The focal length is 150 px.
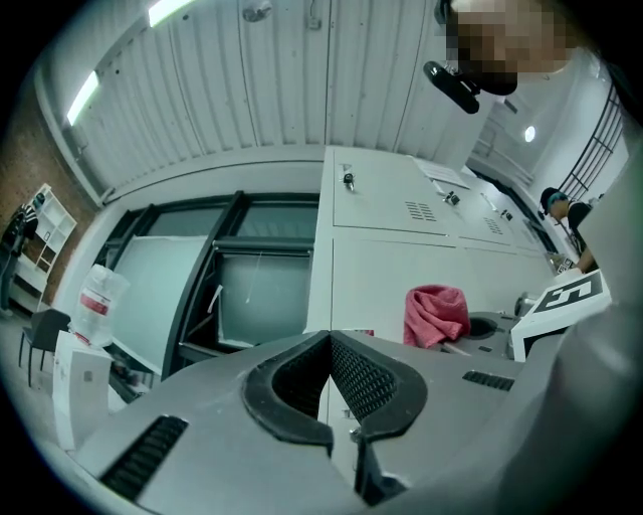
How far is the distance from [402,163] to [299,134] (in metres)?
1.285

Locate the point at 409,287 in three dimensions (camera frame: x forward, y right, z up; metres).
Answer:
(0.215, 0.131, -0.048)

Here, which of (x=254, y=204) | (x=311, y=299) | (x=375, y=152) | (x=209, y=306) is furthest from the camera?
(x=254, y=204)

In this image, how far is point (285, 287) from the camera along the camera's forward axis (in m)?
1.098

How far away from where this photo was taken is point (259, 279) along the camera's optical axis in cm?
111.5

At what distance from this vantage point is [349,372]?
79mm

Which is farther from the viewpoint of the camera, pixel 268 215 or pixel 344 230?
pixel 268 215

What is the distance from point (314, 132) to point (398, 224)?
1512 millimetres

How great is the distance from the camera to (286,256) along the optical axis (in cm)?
116.7

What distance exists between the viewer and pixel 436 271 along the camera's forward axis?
0.757ft

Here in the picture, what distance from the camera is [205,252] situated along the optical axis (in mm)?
1012

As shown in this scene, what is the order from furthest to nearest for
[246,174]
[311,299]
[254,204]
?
[254,204], [246,174], [311,299]

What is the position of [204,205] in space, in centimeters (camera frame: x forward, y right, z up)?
(152.2, -146.6, 62.0)

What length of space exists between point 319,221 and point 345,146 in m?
1.521

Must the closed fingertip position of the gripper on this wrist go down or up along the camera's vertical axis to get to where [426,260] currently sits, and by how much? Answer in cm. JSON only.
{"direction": "up", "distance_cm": 4.7}

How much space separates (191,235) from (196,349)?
3.867ft

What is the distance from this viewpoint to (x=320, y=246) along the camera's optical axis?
0.252m

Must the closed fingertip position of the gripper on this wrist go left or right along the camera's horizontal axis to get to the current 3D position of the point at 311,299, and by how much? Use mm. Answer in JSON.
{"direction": "left", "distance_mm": 25}

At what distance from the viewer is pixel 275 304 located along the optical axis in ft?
3.463

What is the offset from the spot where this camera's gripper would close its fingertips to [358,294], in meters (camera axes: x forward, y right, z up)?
(0.098, 0.039, 0.000)

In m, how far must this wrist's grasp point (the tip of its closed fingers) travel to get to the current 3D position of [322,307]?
0.089

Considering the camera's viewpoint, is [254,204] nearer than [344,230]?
No

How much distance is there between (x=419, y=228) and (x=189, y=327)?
4.342 ft

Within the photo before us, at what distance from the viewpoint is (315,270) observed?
227mm

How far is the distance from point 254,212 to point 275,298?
3.230ft

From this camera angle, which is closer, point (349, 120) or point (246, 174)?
point (349, 120)

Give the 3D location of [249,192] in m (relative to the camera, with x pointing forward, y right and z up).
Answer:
(1.516, -0.832, 0.710)
